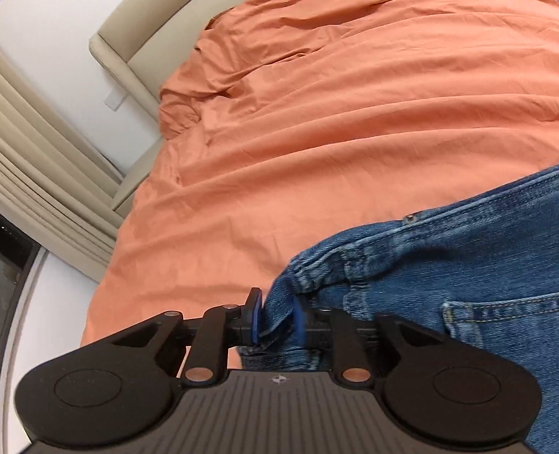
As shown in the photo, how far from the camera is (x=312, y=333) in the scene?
0.307 feet

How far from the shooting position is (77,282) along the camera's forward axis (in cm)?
94.8

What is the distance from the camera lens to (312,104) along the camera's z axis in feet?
1.00

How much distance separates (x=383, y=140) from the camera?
20.1cm

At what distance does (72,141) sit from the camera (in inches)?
40.60

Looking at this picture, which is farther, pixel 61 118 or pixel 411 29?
pixel 61 118

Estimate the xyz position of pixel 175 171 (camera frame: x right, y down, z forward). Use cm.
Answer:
(-19.9, -10.8, 48.1)

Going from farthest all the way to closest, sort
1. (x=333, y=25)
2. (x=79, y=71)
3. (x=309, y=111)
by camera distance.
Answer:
(x=79, y=71) → (x=333, y=25) → (x=309, y=111)

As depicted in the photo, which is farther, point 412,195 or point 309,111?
point 309,111

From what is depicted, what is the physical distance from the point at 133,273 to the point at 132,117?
1139mm

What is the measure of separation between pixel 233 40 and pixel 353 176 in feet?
1.88

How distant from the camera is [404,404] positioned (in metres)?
0.04

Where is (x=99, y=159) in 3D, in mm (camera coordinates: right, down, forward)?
(-973, -371, 1176)

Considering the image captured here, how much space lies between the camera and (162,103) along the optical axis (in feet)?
2.40

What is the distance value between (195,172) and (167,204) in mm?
68

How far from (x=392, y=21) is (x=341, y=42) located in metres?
0.12

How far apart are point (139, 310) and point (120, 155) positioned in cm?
132.2

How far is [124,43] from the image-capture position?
767 millimetres

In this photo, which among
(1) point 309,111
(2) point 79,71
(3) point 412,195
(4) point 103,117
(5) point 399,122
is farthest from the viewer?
(4) point 103,117

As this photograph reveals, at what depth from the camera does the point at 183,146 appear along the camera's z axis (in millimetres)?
548

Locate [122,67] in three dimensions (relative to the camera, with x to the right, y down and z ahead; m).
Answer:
(-0.654, -0.669, 0.827)

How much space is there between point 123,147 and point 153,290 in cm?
129.7

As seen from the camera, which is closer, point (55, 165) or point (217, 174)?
point (217, 174)
